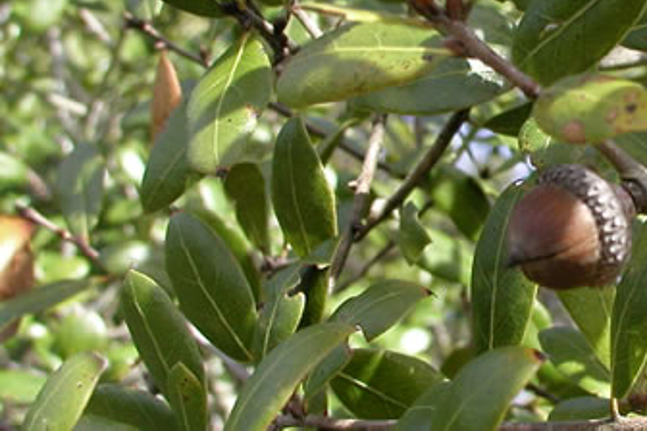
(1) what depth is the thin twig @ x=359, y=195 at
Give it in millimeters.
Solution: 292 millimeters
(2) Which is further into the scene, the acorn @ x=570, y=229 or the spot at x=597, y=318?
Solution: The spot at x=597, y=318
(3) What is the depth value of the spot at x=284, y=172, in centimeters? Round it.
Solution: 27 centimeters
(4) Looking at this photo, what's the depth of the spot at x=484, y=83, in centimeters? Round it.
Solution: 23 centimeters
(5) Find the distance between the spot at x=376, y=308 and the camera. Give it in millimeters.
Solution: 243 millimeters
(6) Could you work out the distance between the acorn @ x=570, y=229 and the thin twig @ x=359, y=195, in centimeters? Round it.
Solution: 9 centimeters
